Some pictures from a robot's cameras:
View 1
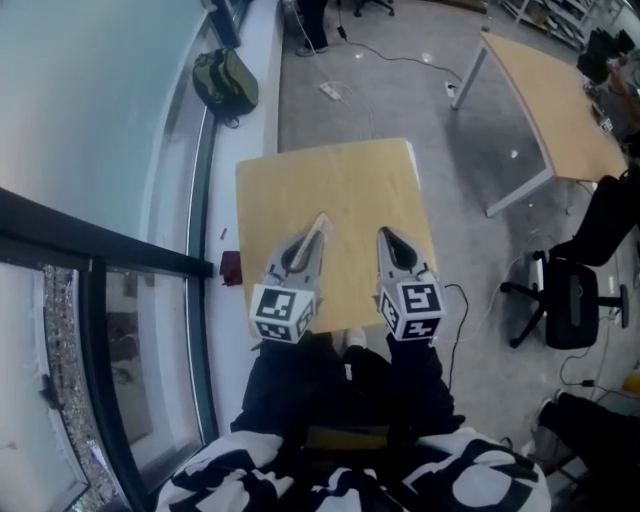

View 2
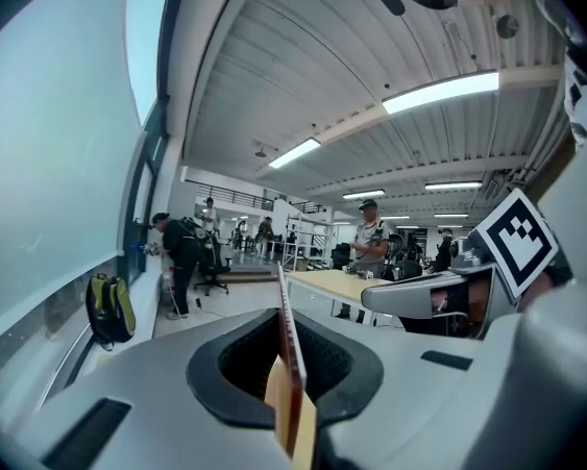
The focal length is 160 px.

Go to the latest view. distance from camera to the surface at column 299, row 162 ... 3.3 metres
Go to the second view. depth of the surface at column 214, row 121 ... 2.0 metres
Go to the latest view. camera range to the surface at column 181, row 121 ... 1.6 metres
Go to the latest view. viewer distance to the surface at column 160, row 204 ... 1.8 metres
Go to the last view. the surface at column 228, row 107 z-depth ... 1.7 metres
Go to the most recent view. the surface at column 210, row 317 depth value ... 1.7 metres
